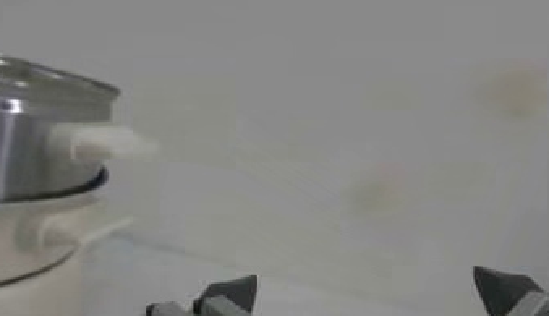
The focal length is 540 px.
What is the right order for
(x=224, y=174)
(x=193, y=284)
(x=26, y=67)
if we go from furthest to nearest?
(x=224, y=174) > (x=193, y=284) > (x=26, y=67)

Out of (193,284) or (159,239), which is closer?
(193,284)

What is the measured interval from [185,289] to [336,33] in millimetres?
380

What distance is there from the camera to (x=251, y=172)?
29.49 inches

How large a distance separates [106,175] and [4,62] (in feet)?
0.618

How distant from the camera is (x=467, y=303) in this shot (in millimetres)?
730

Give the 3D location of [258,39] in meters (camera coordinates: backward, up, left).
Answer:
(-0.736, 0.161, 0.020)

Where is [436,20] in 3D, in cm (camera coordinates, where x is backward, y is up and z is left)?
(-69.8, 18.5, -21.9)

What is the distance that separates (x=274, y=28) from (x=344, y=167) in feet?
0.694

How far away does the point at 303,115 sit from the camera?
2.410 feet

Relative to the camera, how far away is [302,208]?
74.5 centimetres

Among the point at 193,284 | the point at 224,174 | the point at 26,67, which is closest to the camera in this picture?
the point at 26,67

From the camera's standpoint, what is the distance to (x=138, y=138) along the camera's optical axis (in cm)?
42.3

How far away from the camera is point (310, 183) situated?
741 millimetres

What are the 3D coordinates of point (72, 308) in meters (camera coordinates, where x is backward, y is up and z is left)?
(-0.445, -0.120, 0.158)

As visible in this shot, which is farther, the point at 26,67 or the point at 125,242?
the point at 125,242

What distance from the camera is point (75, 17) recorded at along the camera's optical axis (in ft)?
2.525

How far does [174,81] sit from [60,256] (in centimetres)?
39.5

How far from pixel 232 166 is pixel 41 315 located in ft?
1.257

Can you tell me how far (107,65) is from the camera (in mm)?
771

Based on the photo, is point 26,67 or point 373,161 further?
point 373,161

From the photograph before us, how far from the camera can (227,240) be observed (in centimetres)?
76.0

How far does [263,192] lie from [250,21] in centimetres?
23.3
